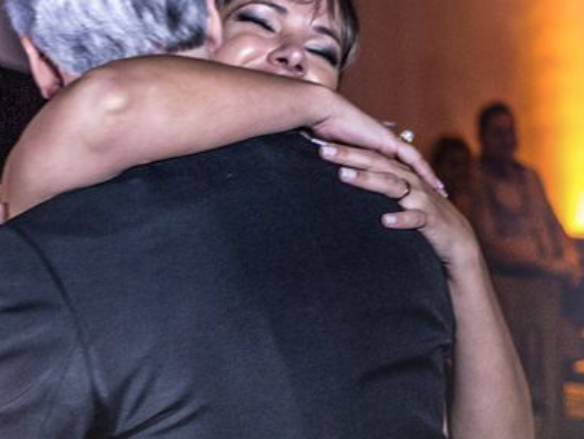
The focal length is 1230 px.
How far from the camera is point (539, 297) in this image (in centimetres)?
355

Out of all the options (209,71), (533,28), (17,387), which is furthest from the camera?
(533,28)

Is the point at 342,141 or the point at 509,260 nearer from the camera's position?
the point at 342,141

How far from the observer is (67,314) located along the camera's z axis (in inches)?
34.6

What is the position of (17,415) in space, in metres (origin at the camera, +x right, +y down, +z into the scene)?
(-0.19, 0.14, 0.88)

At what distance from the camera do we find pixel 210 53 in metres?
1.14

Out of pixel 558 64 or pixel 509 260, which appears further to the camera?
pixel 558 64

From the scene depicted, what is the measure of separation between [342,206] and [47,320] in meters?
0.28

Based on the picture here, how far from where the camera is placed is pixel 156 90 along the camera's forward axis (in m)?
1.00

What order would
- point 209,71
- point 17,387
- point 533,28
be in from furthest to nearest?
1. point 533,28
2. point 209,71
3. point 17,387

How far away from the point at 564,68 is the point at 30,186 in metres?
6.91

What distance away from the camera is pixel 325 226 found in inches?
39.9

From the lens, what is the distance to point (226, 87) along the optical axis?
104 centimetres

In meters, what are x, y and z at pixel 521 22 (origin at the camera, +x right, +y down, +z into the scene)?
(1.36, -1.16, 7.25)

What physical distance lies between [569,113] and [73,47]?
692 cm

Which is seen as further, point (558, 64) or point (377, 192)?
point (558, 64)

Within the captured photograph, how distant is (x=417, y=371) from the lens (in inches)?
41.9

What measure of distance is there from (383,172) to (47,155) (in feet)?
0.96

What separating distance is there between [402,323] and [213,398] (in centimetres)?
21

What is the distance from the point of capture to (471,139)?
670cm

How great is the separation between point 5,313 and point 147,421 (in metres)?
0.13

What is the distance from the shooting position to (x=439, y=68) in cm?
645

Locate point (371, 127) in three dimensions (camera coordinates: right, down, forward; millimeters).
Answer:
(75, -86, 1156)
